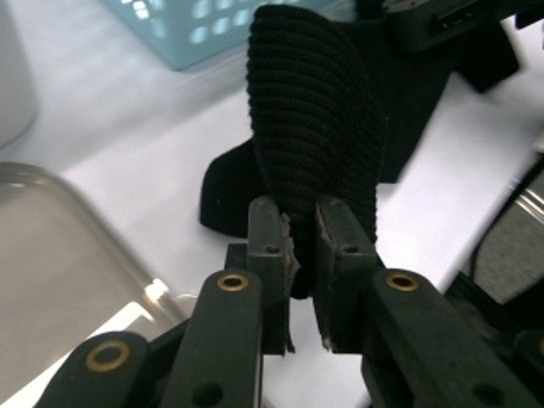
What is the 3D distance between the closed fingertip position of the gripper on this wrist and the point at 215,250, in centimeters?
5.5

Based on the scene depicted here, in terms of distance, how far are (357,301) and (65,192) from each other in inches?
5.25

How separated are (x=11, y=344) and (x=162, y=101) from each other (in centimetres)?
12.7

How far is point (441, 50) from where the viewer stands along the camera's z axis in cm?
18.0

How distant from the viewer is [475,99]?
25.3 centimetres

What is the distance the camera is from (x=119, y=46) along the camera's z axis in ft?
0.661

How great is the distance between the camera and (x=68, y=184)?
156 mm

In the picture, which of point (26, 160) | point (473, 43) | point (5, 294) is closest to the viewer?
point (5, 294)

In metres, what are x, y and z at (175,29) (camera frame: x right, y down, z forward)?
(-0.047, -0.085, 0.177)

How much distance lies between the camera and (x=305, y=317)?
154 mm

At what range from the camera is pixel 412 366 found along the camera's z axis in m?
0.053

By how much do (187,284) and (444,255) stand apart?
0.413ft

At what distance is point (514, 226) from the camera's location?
1.075m

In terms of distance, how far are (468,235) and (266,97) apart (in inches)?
6.04

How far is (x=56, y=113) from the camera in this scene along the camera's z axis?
17.2 centimetres

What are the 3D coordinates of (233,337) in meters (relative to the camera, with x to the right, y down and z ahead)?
(-0.006, 0.020, 0.054)

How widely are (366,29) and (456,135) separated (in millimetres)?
100

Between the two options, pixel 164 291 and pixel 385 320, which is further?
pixel 164 291

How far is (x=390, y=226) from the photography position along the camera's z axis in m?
0.187

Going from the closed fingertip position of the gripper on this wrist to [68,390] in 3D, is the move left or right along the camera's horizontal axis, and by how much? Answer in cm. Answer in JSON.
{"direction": "left", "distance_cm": 3.2}

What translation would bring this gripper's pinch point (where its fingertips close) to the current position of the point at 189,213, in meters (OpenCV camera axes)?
(-0.042, -0.003, 0.050)

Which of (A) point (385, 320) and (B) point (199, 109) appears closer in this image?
(A) point (385, 320)

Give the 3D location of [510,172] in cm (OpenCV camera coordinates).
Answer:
(14.4, -1.9, 22.7)

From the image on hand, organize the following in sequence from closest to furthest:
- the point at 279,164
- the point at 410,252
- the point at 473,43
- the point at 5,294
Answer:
1. the point at 279,164
2. the point at 5,294
3. the point at 410,252
4. the point at 473,43

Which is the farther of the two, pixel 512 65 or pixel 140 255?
pixel 512 65

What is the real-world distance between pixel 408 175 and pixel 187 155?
0.393 feet

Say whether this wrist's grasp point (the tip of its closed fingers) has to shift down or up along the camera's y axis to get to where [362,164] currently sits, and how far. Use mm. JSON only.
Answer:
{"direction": "up", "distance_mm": 21}
